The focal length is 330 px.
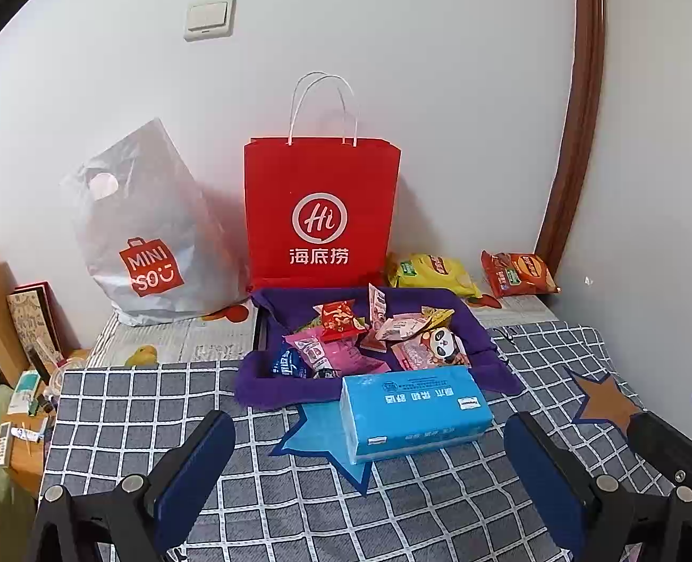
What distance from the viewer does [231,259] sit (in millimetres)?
530

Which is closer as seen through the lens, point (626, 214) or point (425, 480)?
point (425, 480)

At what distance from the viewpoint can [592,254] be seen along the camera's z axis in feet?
2.000

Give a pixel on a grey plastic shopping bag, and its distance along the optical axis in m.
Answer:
(147,239), 0.410 m

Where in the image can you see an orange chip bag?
[519,273]

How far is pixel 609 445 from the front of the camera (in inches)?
11.87

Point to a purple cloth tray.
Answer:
[474, 342]

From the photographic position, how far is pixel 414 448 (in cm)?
31.3

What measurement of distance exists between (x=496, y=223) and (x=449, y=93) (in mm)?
326

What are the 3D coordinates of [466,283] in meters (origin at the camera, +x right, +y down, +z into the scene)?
(0.239, 0.002, 0.620)

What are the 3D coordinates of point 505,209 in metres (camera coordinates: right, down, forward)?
(0.372, -0.179, 0.699)

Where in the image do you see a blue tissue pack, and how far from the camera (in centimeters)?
[413, 411], 31.1 centimeters

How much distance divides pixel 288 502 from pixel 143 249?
1.293ft

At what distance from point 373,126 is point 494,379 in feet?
1.592

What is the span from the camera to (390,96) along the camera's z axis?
54.4 cm

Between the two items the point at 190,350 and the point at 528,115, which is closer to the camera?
the point at 190,350

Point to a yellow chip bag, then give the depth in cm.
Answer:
[431,273], 61.3 cm

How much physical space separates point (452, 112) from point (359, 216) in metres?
0.313

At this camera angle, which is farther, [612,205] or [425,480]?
[612,205]

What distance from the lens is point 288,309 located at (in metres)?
0.534

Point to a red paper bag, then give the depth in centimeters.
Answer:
[320, 212], 49.8 centimeters

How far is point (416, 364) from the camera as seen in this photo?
432mm

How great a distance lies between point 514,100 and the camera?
1.862ft
